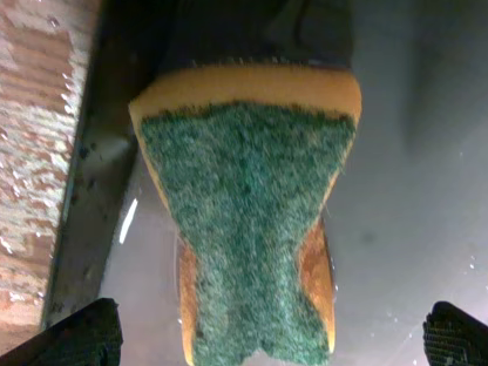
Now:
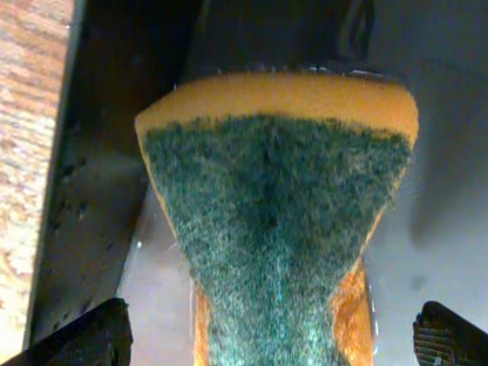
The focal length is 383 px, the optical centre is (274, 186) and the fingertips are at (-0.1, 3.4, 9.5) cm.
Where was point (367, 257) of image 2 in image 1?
[325, 214]
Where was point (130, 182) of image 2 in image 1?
[119, 160]
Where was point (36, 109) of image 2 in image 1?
[26, 99]
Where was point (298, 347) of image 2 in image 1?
[272, 292]
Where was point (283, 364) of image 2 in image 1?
[259, 311]
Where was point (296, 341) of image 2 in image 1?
[270, 287]
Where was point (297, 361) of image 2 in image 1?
[271, 306]
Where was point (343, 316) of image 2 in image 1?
[307, 265]
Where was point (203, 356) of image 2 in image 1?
[190, 308]
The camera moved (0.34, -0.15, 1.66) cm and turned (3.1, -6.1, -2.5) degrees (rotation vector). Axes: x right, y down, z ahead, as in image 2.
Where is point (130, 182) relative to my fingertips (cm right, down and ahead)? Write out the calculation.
In image 1: (119, 160)
Lens distortion: small
Corrected for the turn = (119, 160) rotated by (-3.1, 6.1, 2.5) degrees = (166, 176)
Parallax in x = 166 - 130 = 36 px
Pixels from centre = 166 - 274 = -108 px
Depth = (focal length * move right - pixels from centre * move ahead) / parallax = (383 * 0.34 - (-108) * 1.66) / 36 = (130.22 - (-179.28)) / 36 = 309.5 / 36 = 8.6 cm
Right of the camera = (x - centre x) * depth / focal length = (130 - 274) * 8.6 / 383 = -3.2 cm
Down from the camera = (y - centre y) * depth / focal length = (182 - 186) * 8.6 / 383 = -0.1 cm
From the fingertips = (right, down, depth) - fingertips = (-3.2, -0.1, 8.6) - (-0.1, 3.4, 9.5) = (-3.1, -3.5, -0.9) cm
Is that point where the fingertips would close? no
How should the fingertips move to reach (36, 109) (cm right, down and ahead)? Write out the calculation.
In image 1: (26, 99)
Lens distortion: small
Corrected for the turn = (26, 99) rotated by (-3.1, 6.1, 2.5) degrees = (86, 116)
Parallax in x = 86 - 36 = 50 px
Pixels from centre = 86 - 274 = -188 px
Depth = (focal length * move right - pixels from centre * move ahead) / parallax = (383 * 0.34 - (-188) * 1.66) / 50 = (130.22 - (-312.08)) / 50 = 442.3 / 50 = 8.8 cm
Right of the camera = (x - centre x) * depth / focal length = (36 - 274) * 8.8 / 383 = -5.5 cm
Down from the camera = (y - centre y) * depth / focal length = (109 - 186) * 8.8 / 383 = -1.8 cm
From the fingertips = (right, down, depth) - fingertips = (-5.5, -1.8, 8.8) - (-0.1, 3.4, 9.5) = (-5.4, -5.2, -0.7) cm
Is that point where the fingertips would close? no
